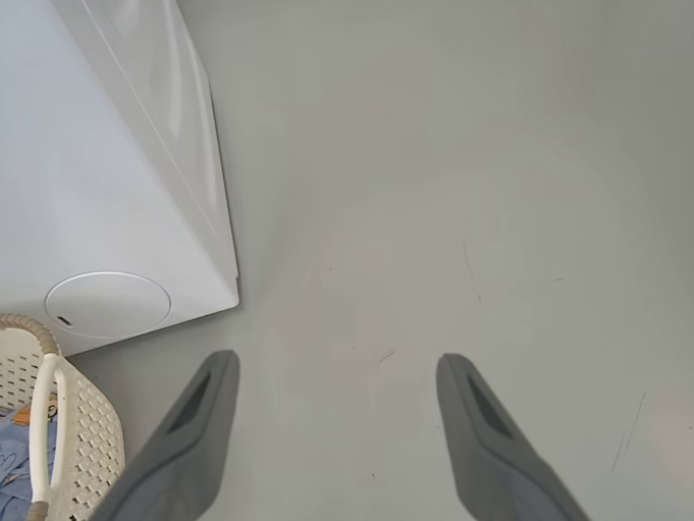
larger camera distance pixel (x=1, y=219) or pixel (x=100, y=381)	Pixel (x=100, y=381).
farther of pixel (x=6, y=479) and pixel (x=310, y=13)	Pixel (x=310, y=13).
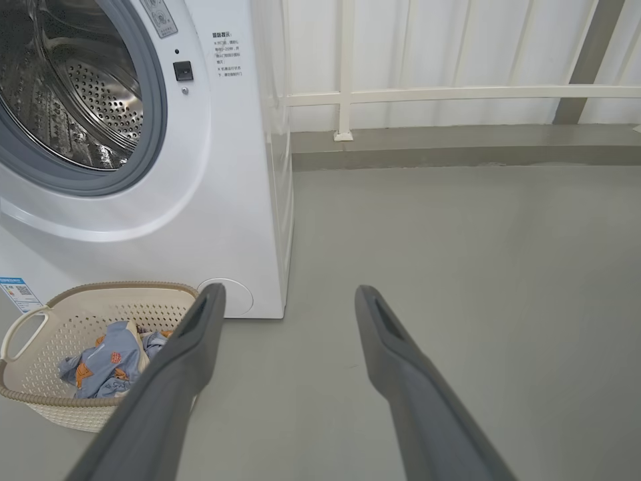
larger camera distance the basket near (x=19, y=395) or the white railing near (x=454, y=93)	The white railing.
farther of pixel (x=88, y=35) and pixel (x=183, y=87)	Pixel (x=88, y=35).
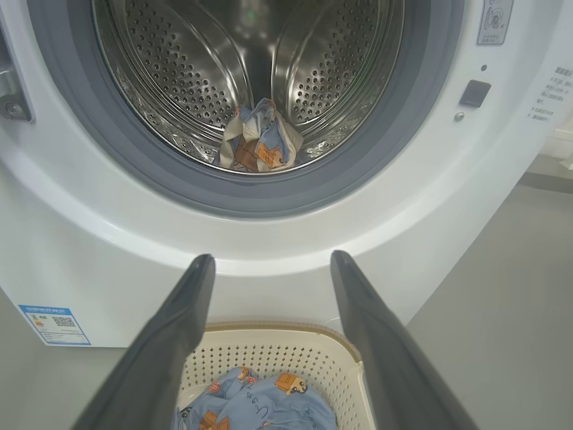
larger camera distance the blue label near (x=56, y=326) or the gasket near (x=268, y=200)	The blue label.
farther of pixel (x=225, y=402) and pixel (x=80, y=88)	Pixel (x=225, y=402).
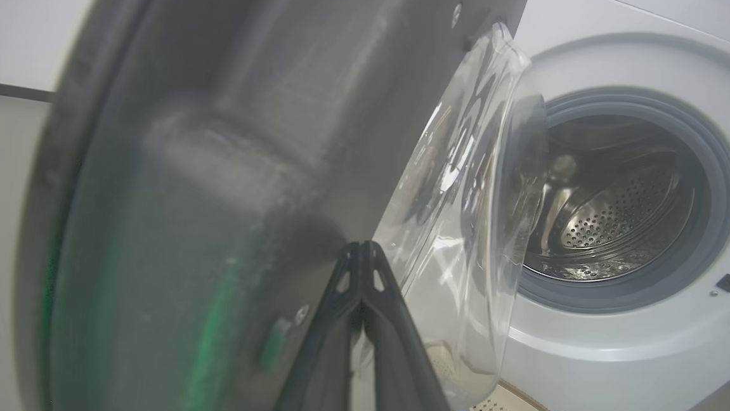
larger camera distance pixel (x=645, y=224) or pixel (x=541, y=339)	Pixel (x=541, y=339).
farther of pixel (x=652, y=33) and pixel (x=607, y=206)	Pixel (x=607, y=206).
